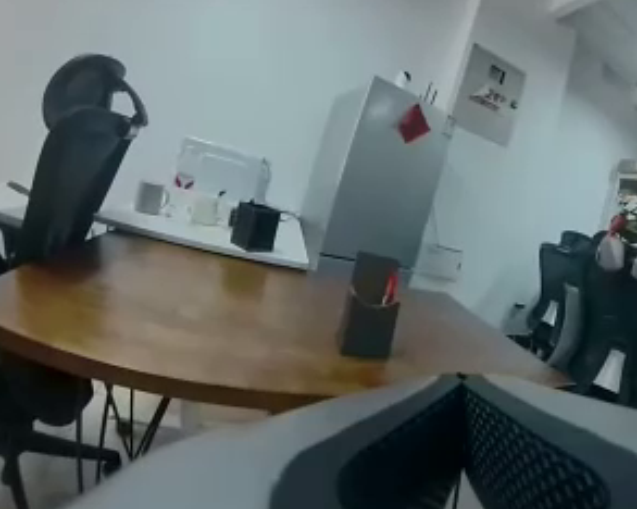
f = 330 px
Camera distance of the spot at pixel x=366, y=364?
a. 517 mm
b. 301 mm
a. 517 mm
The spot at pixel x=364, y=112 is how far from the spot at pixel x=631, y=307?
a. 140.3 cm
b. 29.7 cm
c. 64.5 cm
a. 140.3 cm
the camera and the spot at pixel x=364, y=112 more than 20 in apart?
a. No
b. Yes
b. Yes
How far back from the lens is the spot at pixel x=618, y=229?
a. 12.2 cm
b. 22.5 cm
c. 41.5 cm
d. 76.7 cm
d. 76.7 cm
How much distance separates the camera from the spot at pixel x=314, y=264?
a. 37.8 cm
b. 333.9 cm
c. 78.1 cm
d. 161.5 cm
d. 161.5 cm
